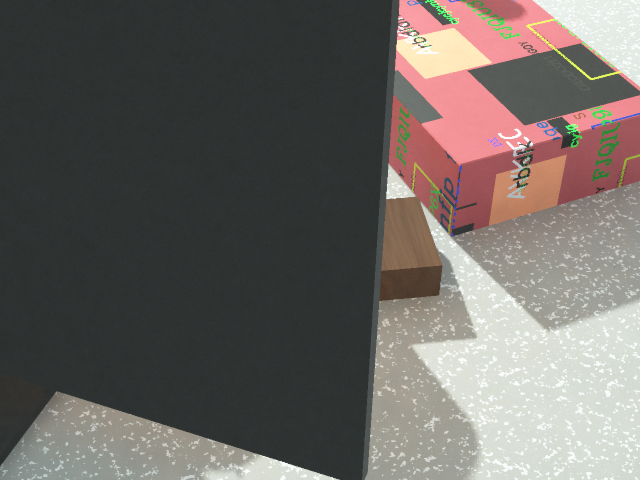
foreground pick, point (459, 369) vs point (125, 15): Point (125, 15).
nearer of point (497, 427) and point (162, 289): Point (162, 289).
point (432, 315) observed depth: 0.665 m.
distance camera to point (100, 361): 0.492 m.
point (179, 83) range from camera: 0.380 m.
